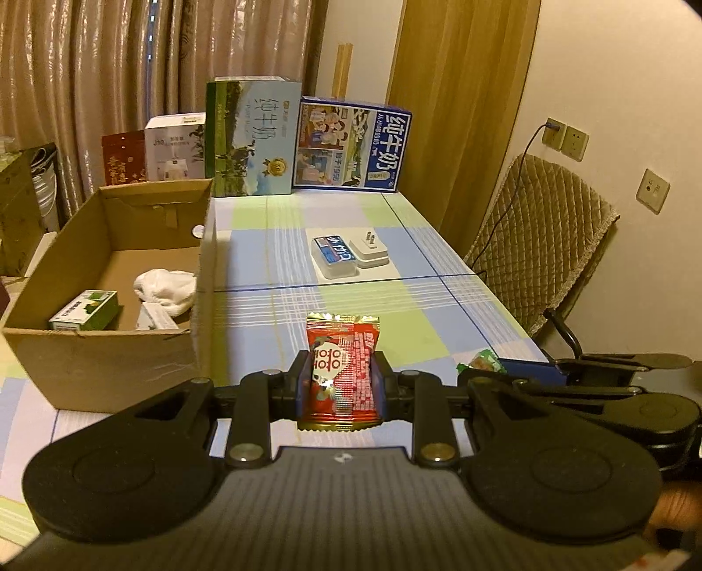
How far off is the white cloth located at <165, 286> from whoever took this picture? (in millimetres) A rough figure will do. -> 386 mm
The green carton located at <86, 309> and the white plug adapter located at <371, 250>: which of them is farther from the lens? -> The white plug adapter
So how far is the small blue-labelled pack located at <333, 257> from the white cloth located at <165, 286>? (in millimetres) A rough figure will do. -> 264 mm
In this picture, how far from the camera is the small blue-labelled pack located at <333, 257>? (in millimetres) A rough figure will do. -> 530 mm
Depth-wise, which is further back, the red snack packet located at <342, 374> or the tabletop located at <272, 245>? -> The tabletop
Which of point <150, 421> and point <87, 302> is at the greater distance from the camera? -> Point <87, 302>
